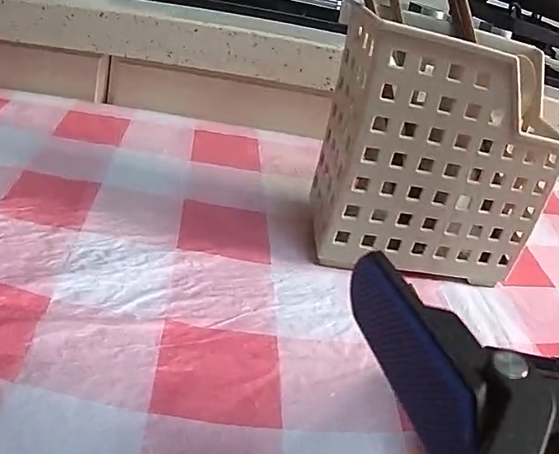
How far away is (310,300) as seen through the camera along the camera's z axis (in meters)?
0.286

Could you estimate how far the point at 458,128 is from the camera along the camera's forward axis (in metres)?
0.267

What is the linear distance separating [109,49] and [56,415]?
314 millimetres

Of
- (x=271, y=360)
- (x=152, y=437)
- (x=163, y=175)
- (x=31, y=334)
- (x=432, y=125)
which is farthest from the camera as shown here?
(x=163, y=175)

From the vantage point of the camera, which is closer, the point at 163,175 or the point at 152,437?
the point at 152,437

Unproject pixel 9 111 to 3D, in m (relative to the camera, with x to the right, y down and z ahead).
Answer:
(-0.230, -0.095, 0.384)

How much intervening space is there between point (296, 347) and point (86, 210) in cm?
15.3

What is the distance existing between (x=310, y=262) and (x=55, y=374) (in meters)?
0.168

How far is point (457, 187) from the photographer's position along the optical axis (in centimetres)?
28.8

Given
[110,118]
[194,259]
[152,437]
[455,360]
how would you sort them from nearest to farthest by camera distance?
1. [455,360]
2. [152,437]
3. [194,259]
4. [110,118]

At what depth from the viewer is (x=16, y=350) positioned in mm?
199

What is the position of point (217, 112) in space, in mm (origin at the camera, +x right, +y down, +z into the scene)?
(-56, -104, 452)

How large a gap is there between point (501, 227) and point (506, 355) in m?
0.243

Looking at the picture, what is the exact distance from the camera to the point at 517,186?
29.4 centimetres

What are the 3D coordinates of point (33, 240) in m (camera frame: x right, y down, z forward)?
(-0.136, 0.011, 0.262)

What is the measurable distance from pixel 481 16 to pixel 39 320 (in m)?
0.746

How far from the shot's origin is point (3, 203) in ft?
0.921

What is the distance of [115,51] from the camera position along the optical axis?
391 mm

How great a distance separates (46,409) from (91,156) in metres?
0.225

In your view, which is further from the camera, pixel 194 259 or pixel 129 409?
pixel 194 259

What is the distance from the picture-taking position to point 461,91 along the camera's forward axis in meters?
0.255

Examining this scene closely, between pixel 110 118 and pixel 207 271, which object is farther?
pixel 110 118

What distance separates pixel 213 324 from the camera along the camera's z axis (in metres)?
0.251
